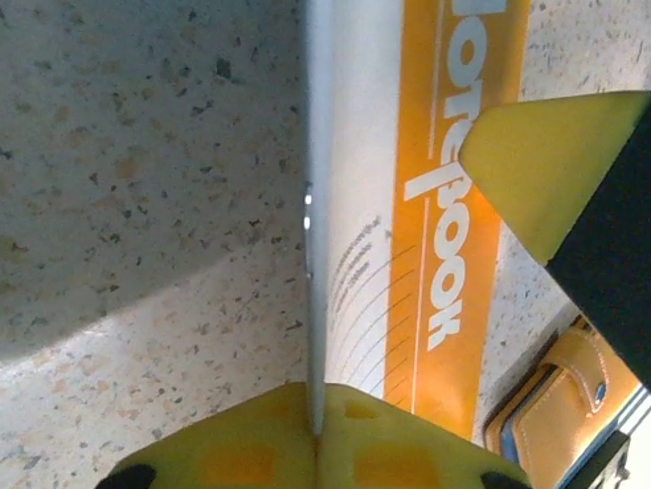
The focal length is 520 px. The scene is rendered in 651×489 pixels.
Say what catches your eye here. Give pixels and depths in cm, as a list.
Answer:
- white-and-orange notebook (435, 171): 14.6 cm

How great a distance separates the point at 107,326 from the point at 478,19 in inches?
4.75

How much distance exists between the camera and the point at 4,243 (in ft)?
0.280

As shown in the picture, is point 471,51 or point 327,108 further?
point 471,51

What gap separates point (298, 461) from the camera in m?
0.066

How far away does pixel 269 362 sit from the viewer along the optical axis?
0.134m

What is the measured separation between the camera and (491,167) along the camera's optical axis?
11.2 centimetres

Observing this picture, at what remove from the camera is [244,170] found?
0.111 meters

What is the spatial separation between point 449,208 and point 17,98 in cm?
11.6

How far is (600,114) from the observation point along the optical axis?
9.2 cm

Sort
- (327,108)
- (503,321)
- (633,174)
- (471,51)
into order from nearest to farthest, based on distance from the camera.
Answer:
(633,174) < (327,108) < (471,51) < (503,321)

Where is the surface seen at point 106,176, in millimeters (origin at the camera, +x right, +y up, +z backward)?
(-40, 12, -92)

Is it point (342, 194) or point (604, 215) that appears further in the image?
point (342, 194)

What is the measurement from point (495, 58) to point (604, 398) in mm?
182

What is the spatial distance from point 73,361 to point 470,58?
4.85 inches

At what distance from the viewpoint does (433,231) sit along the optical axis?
0.507 feet

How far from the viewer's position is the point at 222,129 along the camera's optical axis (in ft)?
0.341

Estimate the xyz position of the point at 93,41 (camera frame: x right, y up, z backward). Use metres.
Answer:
(-0.039, 0.034, -0.083)
